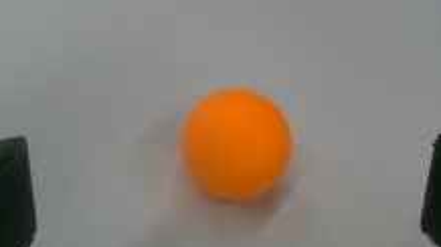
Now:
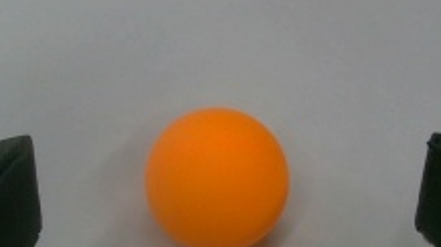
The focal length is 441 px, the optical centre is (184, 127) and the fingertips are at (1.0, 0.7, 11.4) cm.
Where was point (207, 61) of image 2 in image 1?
[222, 59]
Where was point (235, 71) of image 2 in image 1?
[246, 68]
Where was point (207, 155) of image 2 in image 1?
[230, 123]
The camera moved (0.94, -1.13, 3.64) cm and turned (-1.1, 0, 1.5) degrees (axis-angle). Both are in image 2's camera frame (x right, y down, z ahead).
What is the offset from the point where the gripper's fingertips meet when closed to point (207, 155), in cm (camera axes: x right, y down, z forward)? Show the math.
Match in image 1: (230, 123)
Lens distortion: small
Without the rotation = (230, 123) rotated by (1.1, 0, -1.5) degrees = (230, 113)
Disparity in y = 113 - 155 = -42 px
Pixels from centre = 113 - 127 = -14 px
Depth = (focal length * move down - pixels from centre * move ahead) / disparity = (441 * (-1.13) - (-14) * 3.64) / (-42) = (-498.33 - (-50.96)) / (-42) = -447.37 / (-42) = 10.7 cm
Right of the camera = (x - centre x) * depth / focal length = (207 - 184) * 10.7 / 441 = 0.6 cm
Down from the camera = (y - centre y) * depth / focal length = (155 - 127) * 10.7 / 441 = 0.7 cm
Offset = (right, down, depth) - fingertips = (0.6, 0.7, 10.7) - (1.0, 0.7, 11.4) = (-0.4, 0.0, -0.7) cm
If I closed now, would that point be between the fingertips? yes
